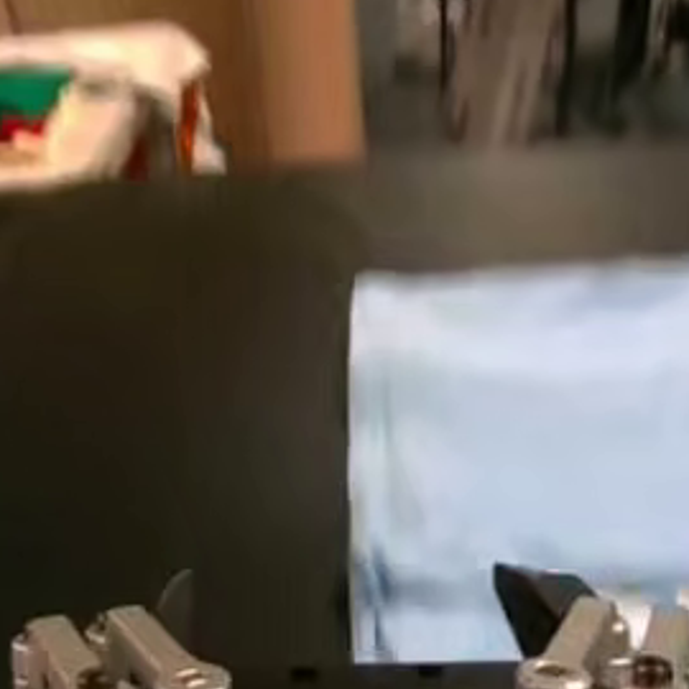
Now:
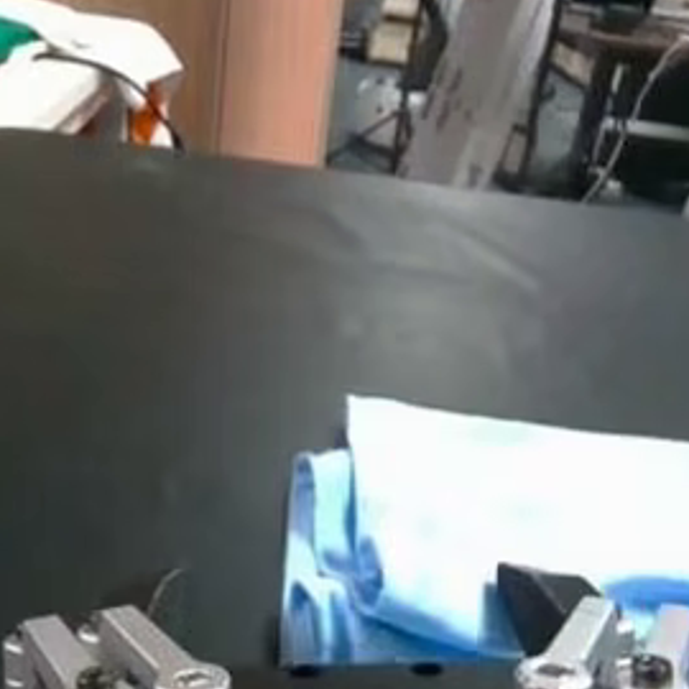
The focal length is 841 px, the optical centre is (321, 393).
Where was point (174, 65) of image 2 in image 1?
[203, 62]
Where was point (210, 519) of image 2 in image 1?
[250, 492]
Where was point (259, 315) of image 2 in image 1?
[280, 320]
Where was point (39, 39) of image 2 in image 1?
[79, 75]
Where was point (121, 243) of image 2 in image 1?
[170, 275]
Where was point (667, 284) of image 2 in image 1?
[632, 220]
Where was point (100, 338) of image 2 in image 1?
[163, 364]
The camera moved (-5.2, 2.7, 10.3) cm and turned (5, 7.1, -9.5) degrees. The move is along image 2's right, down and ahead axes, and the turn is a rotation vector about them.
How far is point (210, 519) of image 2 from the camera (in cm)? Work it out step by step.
In image 1: (250, 492)
Lens distortion: small
Corrected for the turn = (250, 492) rotated by (-5, -7.1, 9.5) degrees = (120, 547)
Shift in x = 120 − 210 = -90 px
Pixels from centre = 120 − 321 = -201 px
Depth = (focal length × move right − pixels from centre × move ahead) / shift = (841 × (-5.2) − (-201) × 10.3) / (-90) = (-4373.2 − (-2070.3)) / (-90) = -2302.9 / (-90) = 25.6 cm
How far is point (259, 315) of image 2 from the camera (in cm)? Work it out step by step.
In image 1: (280, 320)
Lens distortion: small
Corrected for the turn = (280, 320) rotated by (-5, -7.1, 9.5) degrees = (182, 378)
Shift in x = 182 − 259 = -77 px
Pixels from centre = 182 − 321 = -139 px
Depth = (focal length × move right − pixels from centre × move ahead) / shift = (841 × (-5.2) − (-139) × 10.3) / (-77) = (-4373.2 − (-1431.7)) / (-77) = -2941.5 / (-77) = 38.2 cm
